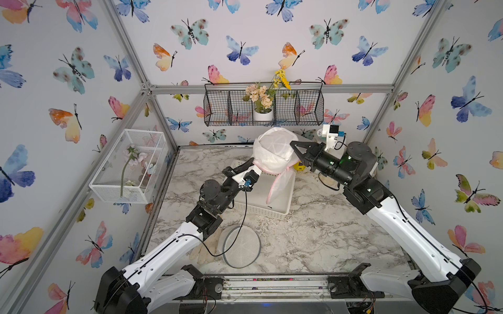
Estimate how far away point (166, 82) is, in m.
0.944
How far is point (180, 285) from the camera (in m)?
0.583
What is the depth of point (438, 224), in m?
0.754
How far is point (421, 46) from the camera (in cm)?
79.7
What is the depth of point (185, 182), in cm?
107.4
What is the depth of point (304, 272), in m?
0.799
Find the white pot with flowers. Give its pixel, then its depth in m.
(261, 97), 0.825 m
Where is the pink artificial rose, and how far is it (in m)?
(132, 157), 0.757 m
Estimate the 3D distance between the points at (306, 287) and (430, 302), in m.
0.432
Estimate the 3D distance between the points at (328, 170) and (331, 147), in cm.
7.9
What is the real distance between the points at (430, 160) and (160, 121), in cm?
127.1
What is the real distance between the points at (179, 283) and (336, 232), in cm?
66.9
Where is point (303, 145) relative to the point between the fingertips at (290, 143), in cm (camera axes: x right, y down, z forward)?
3.6, 1.0, -1.5
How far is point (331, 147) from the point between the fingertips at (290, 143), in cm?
12.0
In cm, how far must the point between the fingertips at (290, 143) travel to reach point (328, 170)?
14.4
